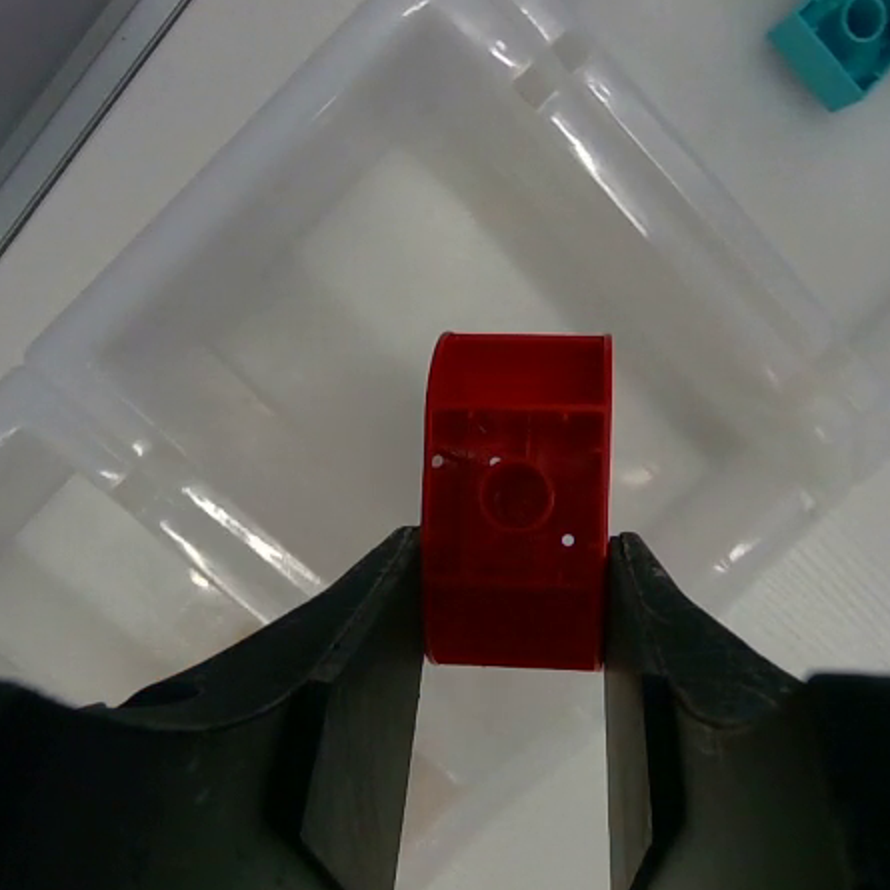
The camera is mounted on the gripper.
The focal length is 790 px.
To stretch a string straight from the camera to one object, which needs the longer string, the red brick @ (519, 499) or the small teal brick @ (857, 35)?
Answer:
the small teal brick
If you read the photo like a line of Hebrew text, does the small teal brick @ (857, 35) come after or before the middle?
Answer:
before
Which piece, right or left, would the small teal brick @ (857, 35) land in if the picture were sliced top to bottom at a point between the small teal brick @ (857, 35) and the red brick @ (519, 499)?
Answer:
right
